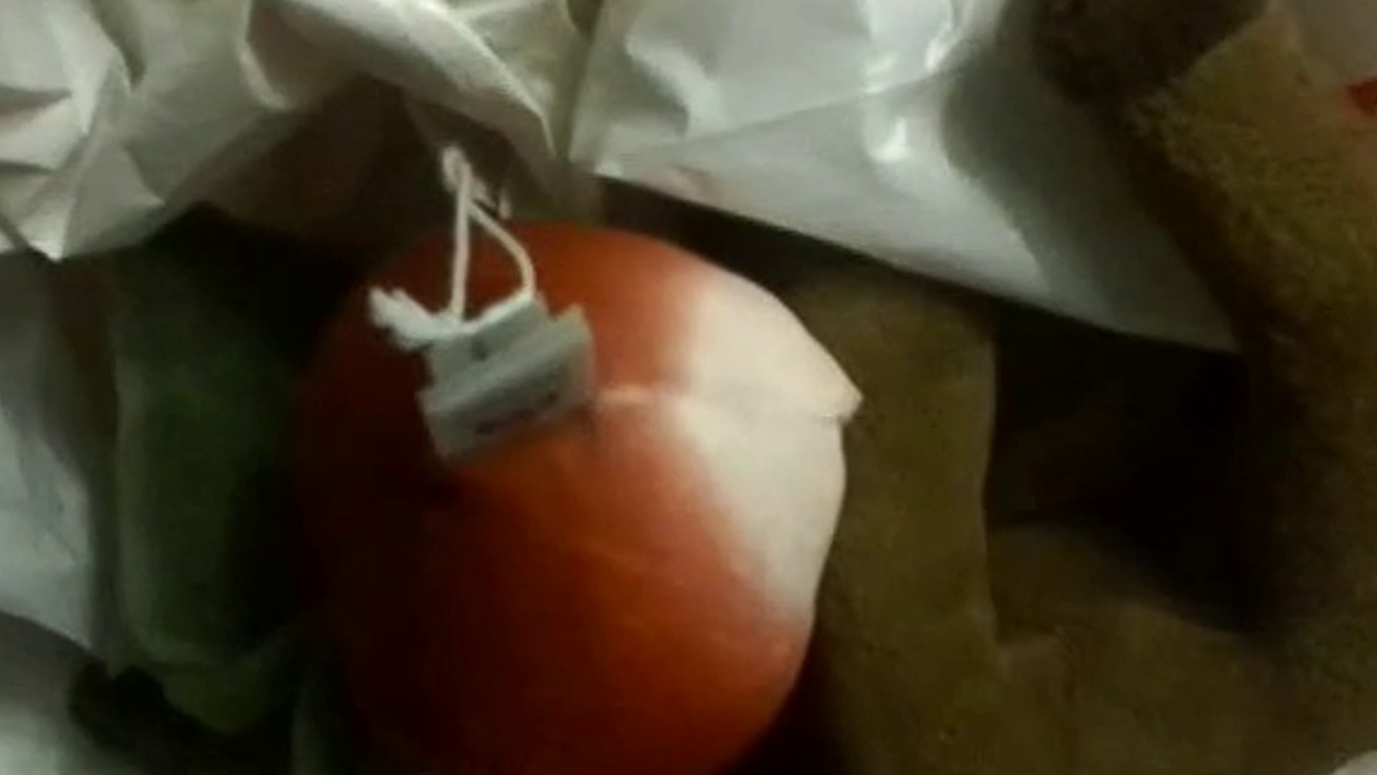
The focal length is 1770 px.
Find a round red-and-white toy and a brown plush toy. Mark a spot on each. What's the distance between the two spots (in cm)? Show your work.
Round red-and-white toy: at (559, 586), depth ~ 21.1 cm
Brown plush toy: at (1041, 752), depth ~ 22.9 cm
Offset across the image ~ 6.5 cm
Depth offset = 22.9 - 21.1 = 1.8 cm
Total distance = sqrt(offset across the image**2 + depth offset**2) = sqrt(6.5**2 + 1.8**2) = 6.7 cm
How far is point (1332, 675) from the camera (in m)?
0.228
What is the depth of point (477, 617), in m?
0.215
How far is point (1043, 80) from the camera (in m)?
0.216
